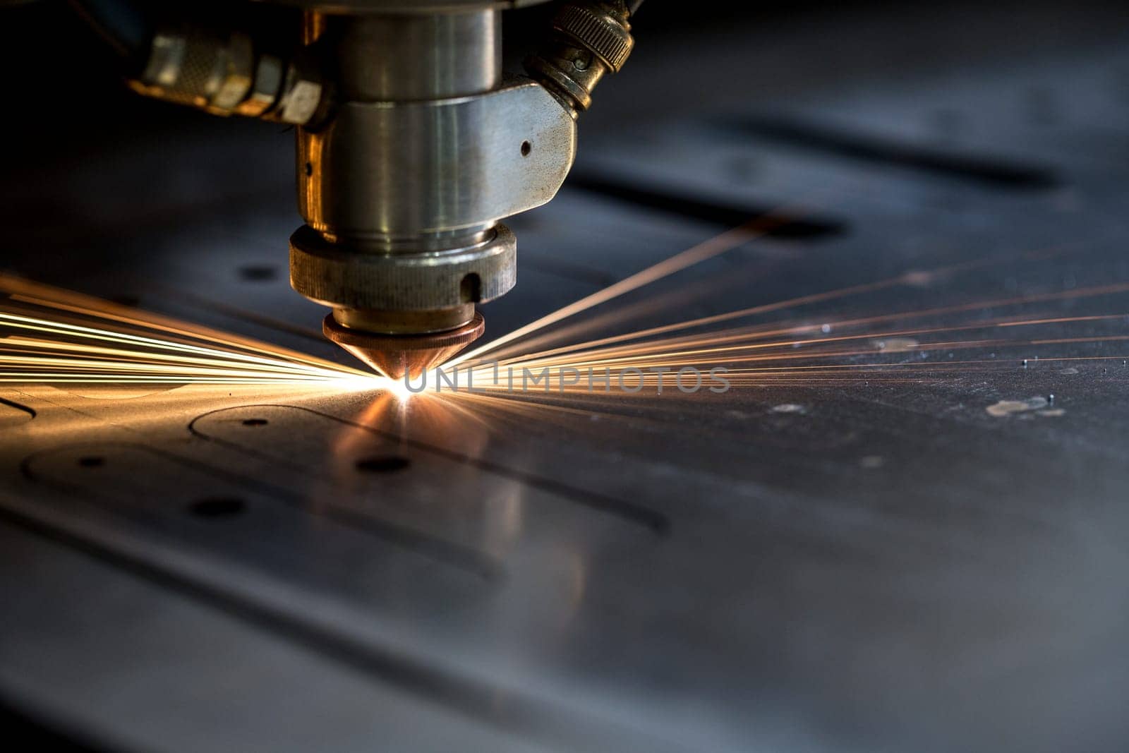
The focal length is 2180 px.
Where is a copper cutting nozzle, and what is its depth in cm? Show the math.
Location: (403, 346)
Endpoints: (327, 336), (481, 335)
Apparent size = sqrt((481 - 327)^2 + (336 - 335)^2) = 154 px
True size ≈ 2.8 cm
Depth = focal length * true size / apparent size = 2180 * 2.8 / 154 = 39.6 cm
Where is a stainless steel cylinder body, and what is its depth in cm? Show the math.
Location: (421, 169)
Endpoints: (376, 329), (464, 9)
Apparent size = sqrt((464 - 376)^2 + (329 - 9)^2) = 332 px
True size ≈ 5.7 cm
Depth = focal length * true size / apparent size = 2180 * 5.7 / 332 = 37.4 cm
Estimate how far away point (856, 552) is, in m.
0.35
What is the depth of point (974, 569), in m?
0.35
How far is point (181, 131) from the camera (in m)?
0.57
